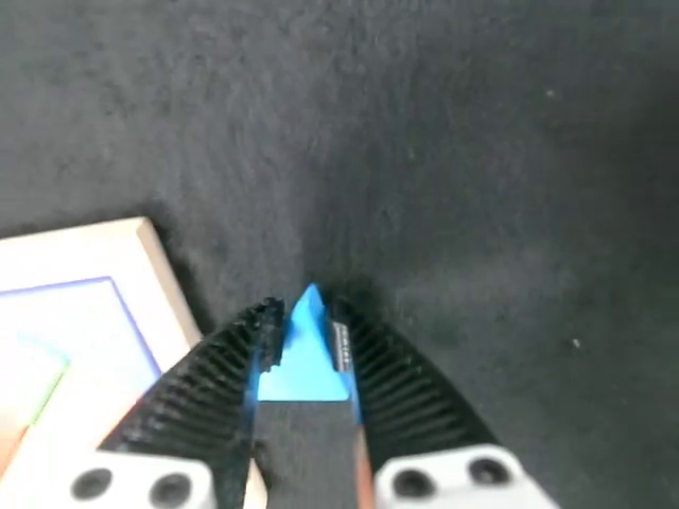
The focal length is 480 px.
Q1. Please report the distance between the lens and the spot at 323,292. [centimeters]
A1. 13.5 centimeters

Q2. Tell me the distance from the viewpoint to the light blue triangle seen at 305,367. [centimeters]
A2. 13.0 centimeters

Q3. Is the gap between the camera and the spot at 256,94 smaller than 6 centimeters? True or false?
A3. False

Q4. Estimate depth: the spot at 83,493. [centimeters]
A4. 7.3 centimeters

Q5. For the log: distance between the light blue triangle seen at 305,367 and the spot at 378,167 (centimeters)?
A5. 5.7 centimeters

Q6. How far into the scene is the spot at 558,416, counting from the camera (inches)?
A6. 6.1 inches

